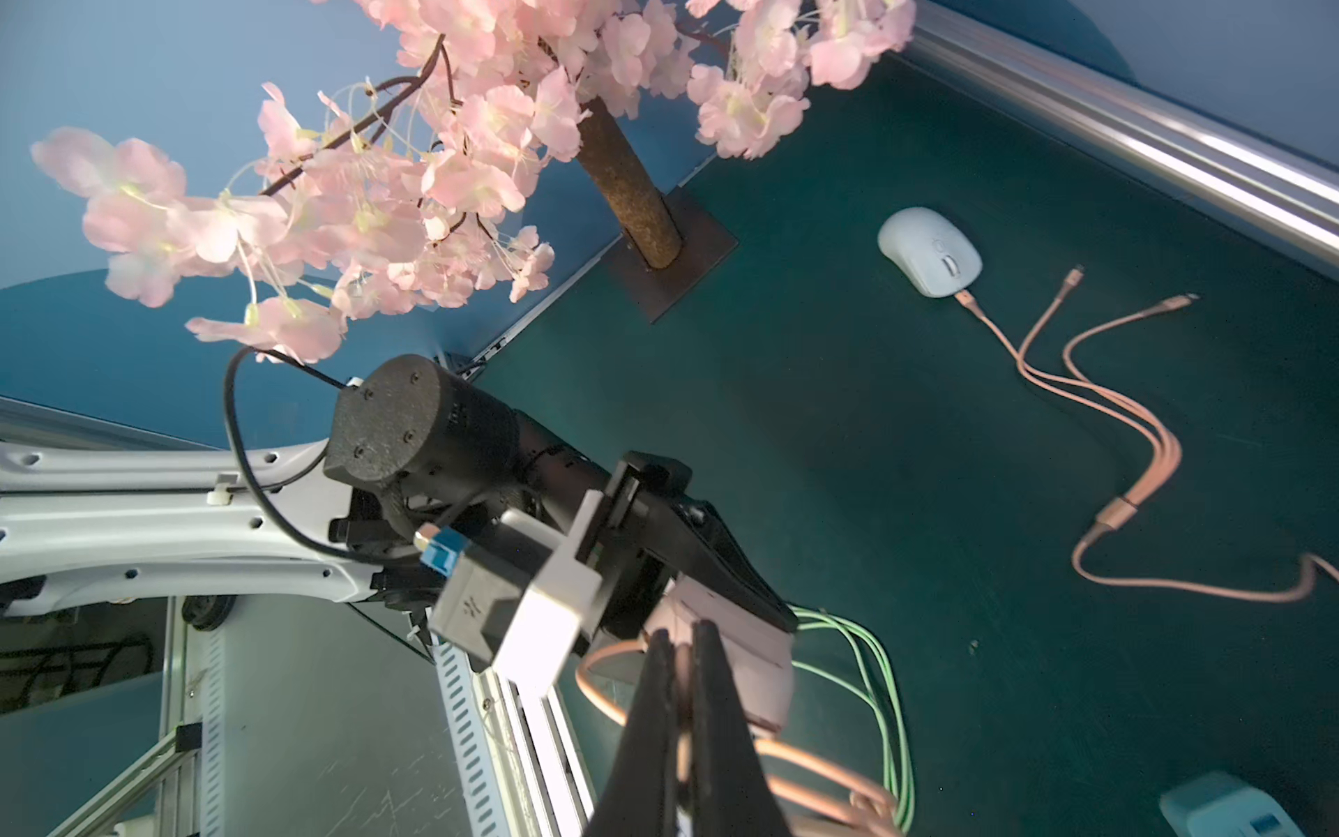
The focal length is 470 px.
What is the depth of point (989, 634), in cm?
36.7
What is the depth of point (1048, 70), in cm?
42.4
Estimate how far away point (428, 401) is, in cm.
21.5
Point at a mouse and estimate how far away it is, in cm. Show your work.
Location: (923, 242)
Edge pixels: (895, 213), (965, 287)
Apparent span = sqrt((965 - 895)**2 + (287 - 213)**2) = 102 px
True span ~ 10.1 cm
Depth = focal length * true span / apparent span = 470 * 10.1 / 102 = 46.5 cm
